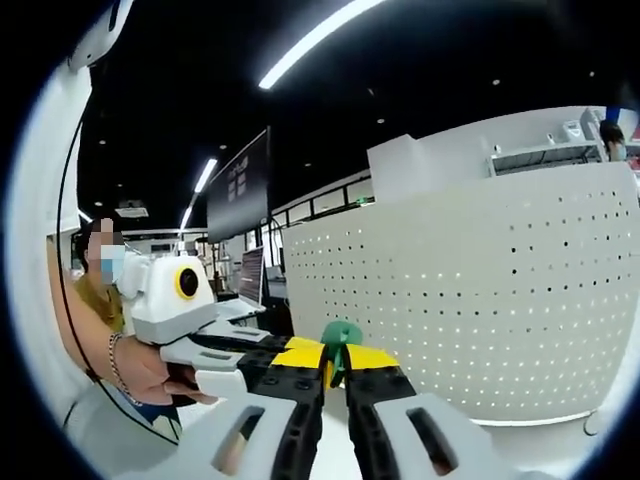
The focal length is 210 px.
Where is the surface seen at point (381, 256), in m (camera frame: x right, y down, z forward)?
(0.078, 0.017, 0.322)

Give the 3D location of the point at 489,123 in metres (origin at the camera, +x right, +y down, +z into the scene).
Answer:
(2.012, -1.559, 1.783)

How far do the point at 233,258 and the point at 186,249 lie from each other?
1.779 meters

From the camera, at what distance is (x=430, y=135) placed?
243.1cm

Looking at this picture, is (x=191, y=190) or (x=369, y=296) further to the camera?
(x=191, y=190)

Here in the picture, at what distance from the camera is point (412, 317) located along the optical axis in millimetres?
286

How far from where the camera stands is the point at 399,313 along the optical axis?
0.301 metres

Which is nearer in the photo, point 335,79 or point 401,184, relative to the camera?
point 335,79

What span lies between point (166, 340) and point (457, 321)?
1.041 feet

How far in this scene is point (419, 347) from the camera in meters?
0.275

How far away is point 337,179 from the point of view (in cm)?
419.0

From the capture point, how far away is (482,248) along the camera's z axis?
21.3 centimetres

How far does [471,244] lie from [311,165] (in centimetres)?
374.4

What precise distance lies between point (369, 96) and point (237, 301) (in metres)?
2.540

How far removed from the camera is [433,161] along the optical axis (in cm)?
245.3

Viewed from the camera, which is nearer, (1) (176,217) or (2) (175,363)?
(2) (175,363)

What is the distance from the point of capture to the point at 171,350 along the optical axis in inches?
4.02
